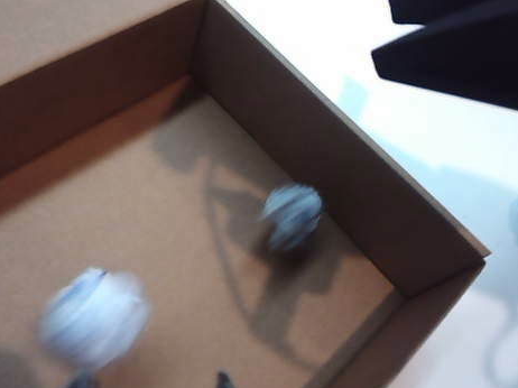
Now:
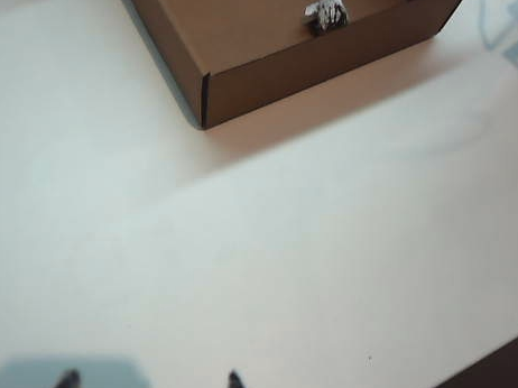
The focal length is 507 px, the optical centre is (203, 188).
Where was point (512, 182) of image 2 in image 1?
out of view
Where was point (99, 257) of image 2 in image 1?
out of view
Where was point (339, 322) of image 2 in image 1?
out of view
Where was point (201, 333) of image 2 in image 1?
out of view
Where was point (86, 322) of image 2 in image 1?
out of view
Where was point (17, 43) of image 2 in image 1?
out of view
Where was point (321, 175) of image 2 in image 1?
out of view
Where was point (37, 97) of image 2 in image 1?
out of view
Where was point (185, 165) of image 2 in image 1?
out of view
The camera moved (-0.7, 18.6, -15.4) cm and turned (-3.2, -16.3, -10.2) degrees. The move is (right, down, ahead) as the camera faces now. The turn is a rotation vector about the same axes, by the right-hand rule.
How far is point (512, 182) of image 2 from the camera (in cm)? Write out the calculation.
Match in image 1: out of view, so can't triangulate
Estimated depth ≈ 34.8 cm
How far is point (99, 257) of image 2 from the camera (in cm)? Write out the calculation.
Match in image 1: out of view, so can't triangulate
Estimated depth ≈ 32.0 cm
